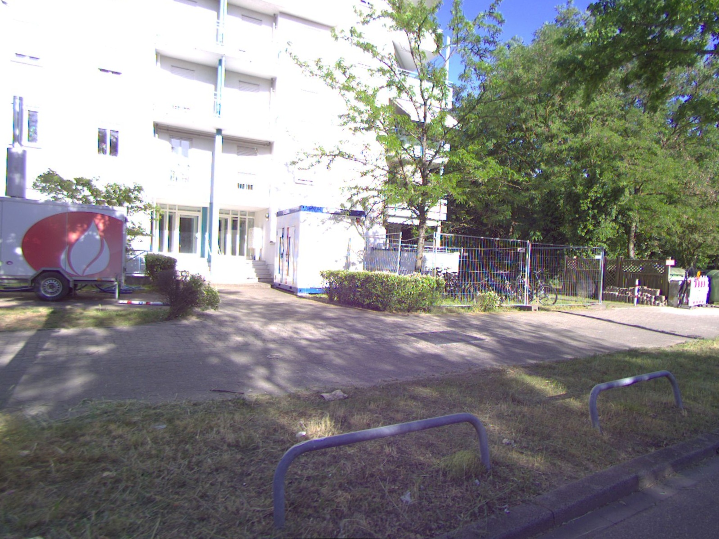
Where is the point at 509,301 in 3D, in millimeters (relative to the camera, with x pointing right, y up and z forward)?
(4412, -897, 13274)

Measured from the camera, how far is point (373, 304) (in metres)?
10.9

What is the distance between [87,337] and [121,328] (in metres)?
0.65

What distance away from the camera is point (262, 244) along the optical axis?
20.7 meters

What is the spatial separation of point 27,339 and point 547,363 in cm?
707

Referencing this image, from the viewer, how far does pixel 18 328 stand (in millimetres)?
6310

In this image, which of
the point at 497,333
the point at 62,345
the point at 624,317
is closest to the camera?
the point at 62,345

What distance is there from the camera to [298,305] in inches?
419

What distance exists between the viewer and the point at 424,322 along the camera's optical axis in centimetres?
920

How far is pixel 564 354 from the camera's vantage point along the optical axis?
734 centimetres

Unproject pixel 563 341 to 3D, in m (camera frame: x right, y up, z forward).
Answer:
(3.80, -1.29, 8.44)

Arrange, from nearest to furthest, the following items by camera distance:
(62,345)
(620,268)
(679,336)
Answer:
(62,345)
(679,336)
(620,268)

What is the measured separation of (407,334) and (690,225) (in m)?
25.4

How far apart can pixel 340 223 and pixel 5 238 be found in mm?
9467

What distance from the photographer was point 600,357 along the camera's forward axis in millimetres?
6851

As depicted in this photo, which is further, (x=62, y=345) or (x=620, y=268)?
(x=620, y=268)

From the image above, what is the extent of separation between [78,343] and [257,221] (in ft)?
53.5

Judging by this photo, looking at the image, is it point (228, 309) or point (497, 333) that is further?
point (228, 309)

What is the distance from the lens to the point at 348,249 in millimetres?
15708

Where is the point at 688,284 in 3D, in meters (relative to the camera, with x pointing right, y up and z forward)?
(12.21, -0.54, 17.00)

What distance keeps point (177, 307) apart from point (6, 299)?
12.6ft

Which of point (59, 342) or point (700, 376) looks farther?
point (700, 376)

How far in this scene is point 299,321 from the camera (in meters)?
8.32
